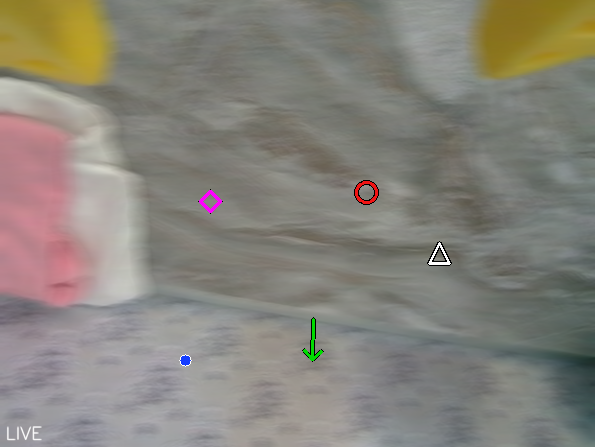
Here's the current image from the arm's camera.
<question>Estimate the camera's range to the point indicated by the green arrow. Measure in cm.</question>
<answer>50.1</answer>
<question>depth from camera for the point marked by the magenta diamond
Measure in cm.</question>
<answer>40.0</answer>
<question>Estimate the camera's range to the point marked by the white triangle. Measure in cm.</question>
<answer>44.3</answer>
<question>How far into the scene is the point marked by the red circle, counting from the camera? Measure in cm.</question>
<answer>39.1</answer>
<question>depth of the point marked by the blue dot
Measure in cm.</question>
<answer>46.1</answer>
